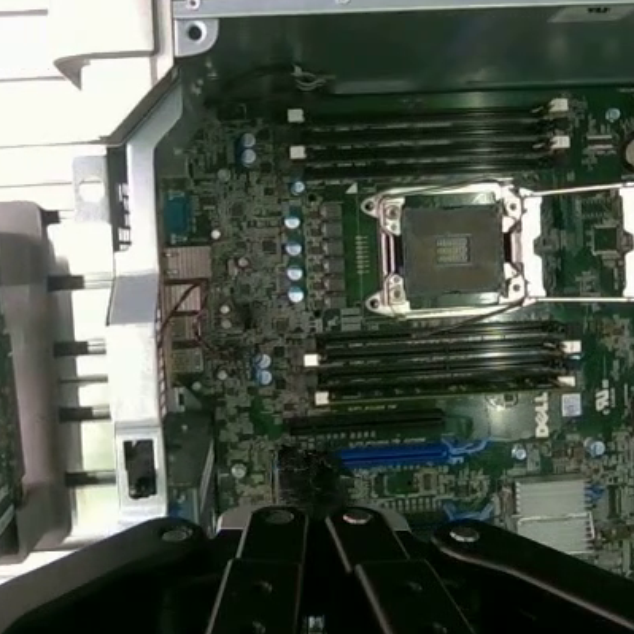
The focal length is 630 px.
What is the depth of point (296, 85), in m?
0.321
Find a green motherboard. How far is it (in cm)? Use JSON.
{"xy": [425, 302], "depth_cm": 36.1}
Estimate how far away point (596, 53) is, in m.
0.301
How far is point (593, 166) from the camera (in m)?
0.362
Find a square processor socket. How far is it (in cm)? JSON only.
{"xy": [453, 243], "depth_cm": 36.0}
